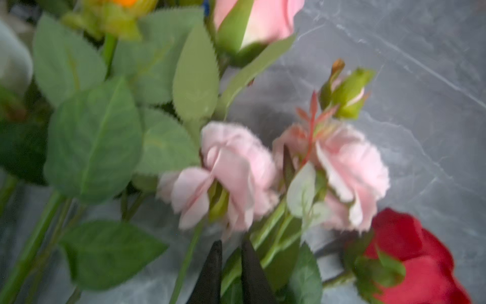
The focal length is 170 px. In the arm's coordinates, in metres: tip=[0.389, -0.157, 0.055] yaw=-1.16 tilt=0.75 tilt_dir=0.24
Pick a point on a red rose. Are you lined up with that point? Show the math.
Red rose: pixel (429, 285)
Going straight down, the gripper lands at: (224, 238)
Gap right in the picture ≈ 0.123 m
Gap up in the picture ≈ -0.022 m
Picture right, in the arm's axes = (cos(yaw), sin(yaw)) = (cos(-1.16), sin(-1.16)) = (0.399, -0.917)
Picture up, in the arm's axes = (-sin(yaw), cos(yaw)) = (0.917, 0.399)
Move = gap right × picture right + gap up × picture up = 0.123 × (0.399, -0.917) + (-0.022) × (0.917, 0.399) = (0.029, -0.122) m
Goal = tip + move = (0.389, -0.157) + (0.029, -0.122) = (0.418, -0.279) m
Length of the move = √(0.029² + (-0.122)²) = 0.125 m
Lined up (within 0.02 m)? 0.125 ≥ 0.02, so no
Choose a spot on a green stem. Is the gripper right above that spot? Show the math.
Green stem: pixel (179, 279)
Going straight down, the gripper lands at: (224, 238)
Gap right in the picture ≈ -0.031 m
Gap up in the picture ≈ -0.023 m
Picture right, in the arm's axes = (cos(yaw), sin(yaw)) = (cos(-1.16), sin(-1.16)) = (0.399, -0.917)
Picture up, in the arm's axes = (-sin(yaw), cos(yaw)) = (0.917, 0.399)
Move = gap right × picture right + gap up × picture up = -0.031 × (0.399, -0.917) + (-0.023) × (0.917, 0.399) = (-0.033, 0.019) m
Goal = tip + move = (0.389, -0.157) + (-0.033, 0.019) = (0.356, -0.138) m
Length of the move = √((-0.033)² + 0.019²) = 0.038 m
Lined up (within 0.02 m)? 0.038 ≥ 0.02, so no
